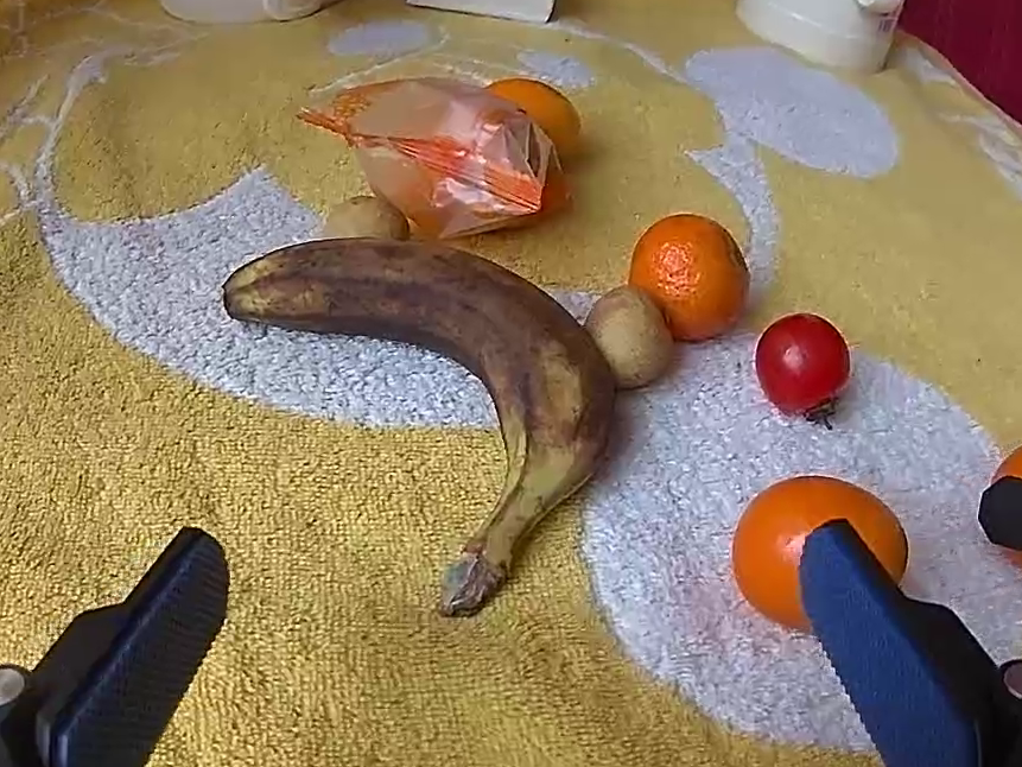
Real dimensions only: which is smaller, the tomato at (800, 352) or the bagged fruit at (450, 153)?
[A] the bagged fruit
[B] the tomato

B

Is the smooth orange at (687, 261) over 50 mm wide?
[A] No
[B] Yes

A

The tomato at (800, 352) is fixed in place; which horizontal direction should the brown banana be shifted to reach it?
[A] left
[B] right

B

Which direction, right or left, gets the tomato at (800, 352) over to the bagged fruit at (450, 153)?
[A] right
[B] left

B

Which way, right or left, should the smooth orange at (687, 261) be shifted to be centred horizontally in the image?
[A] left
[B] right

A

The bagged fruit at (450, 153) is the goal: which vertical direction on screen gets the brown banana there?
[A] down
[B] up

B

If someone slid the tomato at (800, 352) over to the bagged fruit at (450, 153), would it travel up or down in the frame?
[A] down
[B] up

B

